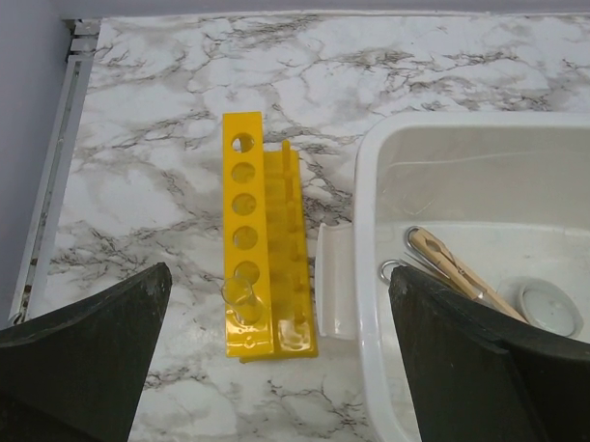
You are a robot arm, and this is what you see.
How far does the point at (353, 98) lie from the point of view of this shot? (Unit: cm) 49.1cm
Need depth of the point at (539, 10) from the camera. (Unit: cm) 54.2cm
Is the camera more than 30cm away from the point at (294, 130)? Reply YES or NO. YES
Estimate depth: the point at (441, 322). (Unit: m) 0.097m
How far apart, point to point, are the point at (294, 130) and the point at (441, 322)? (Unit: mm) 403mm
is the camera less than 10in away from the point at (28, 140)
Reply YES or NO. NO
